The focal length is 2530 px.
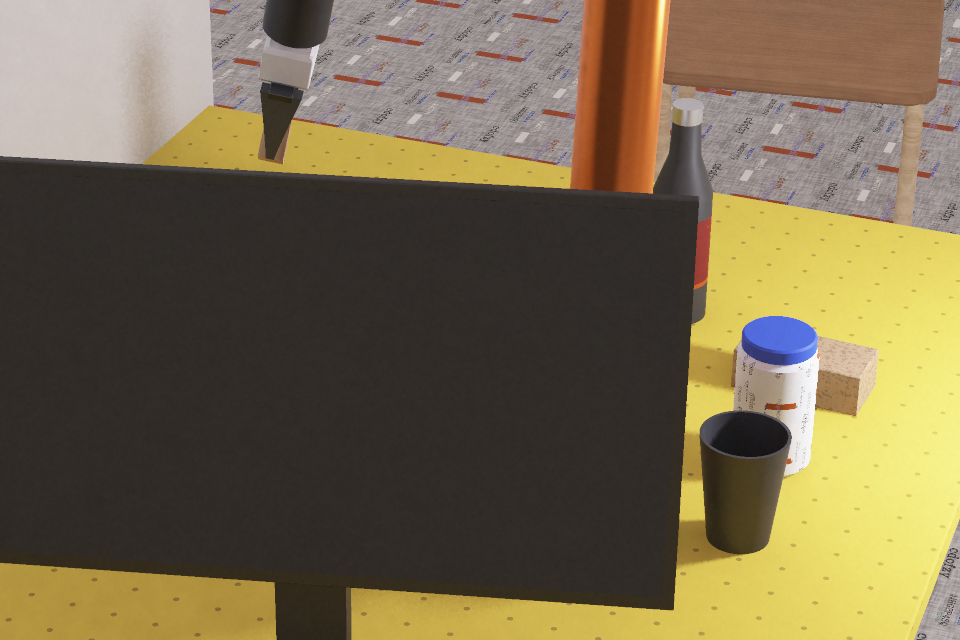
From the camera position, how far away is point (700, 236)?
2.513m

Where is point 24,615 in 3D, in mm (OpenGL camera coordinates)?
(-380, -246, -2108)

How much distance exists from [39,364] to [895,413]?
3.003 feet

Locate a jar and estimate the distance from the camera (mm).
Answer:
(780, 379), 2251 mm

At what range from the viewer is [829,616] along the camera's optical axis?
2.122 m

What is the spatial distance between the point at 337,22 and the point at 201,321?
3394 mm

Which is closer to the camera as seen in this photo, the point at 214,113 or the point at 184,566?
the point at 184,566

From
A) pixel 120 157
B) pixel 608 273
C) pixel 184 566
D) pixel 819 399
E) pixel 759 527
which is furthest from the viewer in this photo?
pixel 120 157

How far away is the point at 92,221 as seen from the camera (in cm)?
178.4

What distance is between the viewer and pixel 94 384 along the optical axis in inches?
72.81

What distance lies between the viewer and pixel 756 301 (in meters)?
2.602

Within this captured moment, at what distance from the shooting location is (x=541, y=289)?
1773 millimetres

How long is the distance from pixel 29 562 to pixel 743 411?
64.4 centimetres

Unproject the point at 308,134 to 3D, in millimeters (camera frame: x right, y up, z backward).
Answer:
(-199, 216, -2942)

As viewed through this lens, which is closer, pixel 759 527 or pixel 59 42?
pixel 759 527

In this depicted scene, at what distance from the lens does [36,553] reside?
1929 millimetres

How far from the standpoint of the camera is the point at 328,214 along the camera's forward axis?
5.780 feet

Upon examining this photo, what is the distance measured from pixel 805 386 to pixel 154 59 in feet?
3.110
